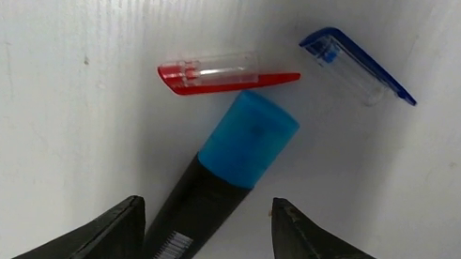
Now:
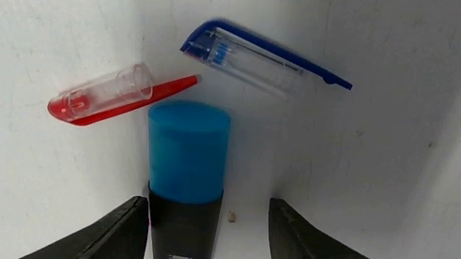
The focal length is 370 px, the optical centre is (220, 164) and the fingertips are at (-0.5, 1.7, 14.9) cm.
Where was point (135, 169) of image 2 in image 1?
[191, 142]
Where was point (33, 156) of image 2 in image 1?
[106, 118]
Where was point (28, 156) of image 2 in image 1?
[101, 117]
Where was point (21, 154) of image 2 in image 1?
[94, 114]
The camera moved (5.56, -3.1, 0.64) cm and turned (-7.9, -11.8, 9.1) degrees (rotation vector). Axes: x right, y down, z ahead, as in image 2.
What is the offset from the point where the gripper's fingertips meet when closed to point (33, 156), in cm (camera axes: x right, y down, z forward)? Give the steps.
In image 1: (106, 118)
Lens distortion: small
Without the rotation = (106, 118) rotated by (7.9, 11.8, -9.1) degrees = (174, 81)
Shift in x = 174 - 33 = 141 px
Pixels from centre = 174 - 220 = -46 px
Depth = (focal length · move right - pixels from centre · move ahead) / shift = (370 · 5.56 - (-46) · 0.64) / 141 = (2057.2 - (-29.44)) / 141 = 2086.64 / 141 = 14.8 cm
Right of the camera = (x - centre x) · depth / focal length = (33 - 220) · 14.8 / 370 = -7.5 cm
Down from the camera = (y - centre y) · depth / focal length = (156 - 164) · 14.8 / 370 = -0.3 cm
Offset = (right, down, depth) - fingertips = (-7.5, -0.3, 14.8) - (-0.5, 1.7, 14.9) = (-7.0, -2.0, -0.1) cm
Between the fingers? no
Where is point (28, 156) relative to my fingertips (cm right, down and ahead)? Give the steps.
In image 1: (101, 117)
Lens distortion: small
Without the rotation = (101, 117) rotated by (7.9, 11.8, -9.1) degrees = (169, 81)
Shift in x = 169 - 28 = 141 px
Pixels from centre = 169 - 220 = -51 px
Depth = (focal length · move right - pixels from centre · move ahead) / shift = (370 · 5.56 - (-51) · 0.64) / 141 = (2057.2 - (-32.64)) / 141 = 2089.84 / 141 = 14.8 cm
Right of the camera = (x - centre x) · depth / focal length = (28 - 220) · 14.8 / 370 = -7.7 cm
Down from the camera = (y - centre y) · depth / focal length = (156 - 164) · 14.8 / 370 = -0.3 cm
Offset = (right, down, depth) - fingertips = (-7.7, -0.3, 14.8) - (-0.5, 1.7, 14.9) = (-7.2, -2.0, -0.1) cm
Between the fingers? no
